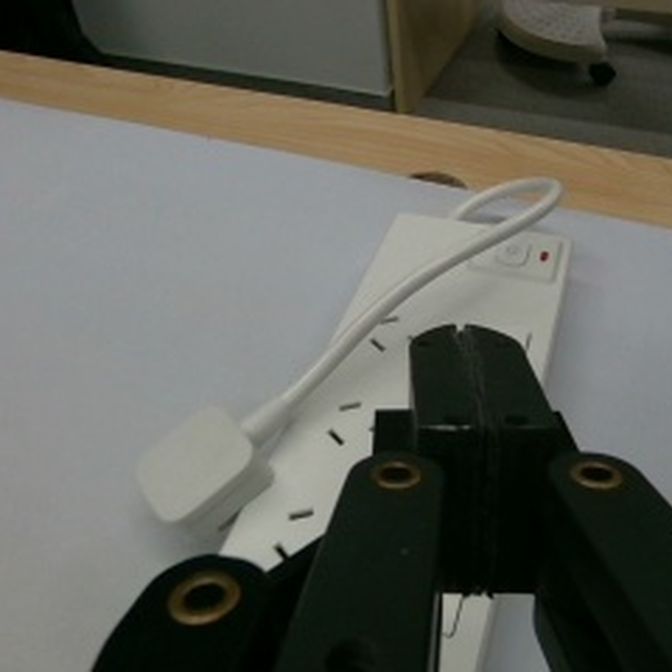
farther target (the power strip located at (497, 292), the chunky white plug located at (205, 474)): The power strip.
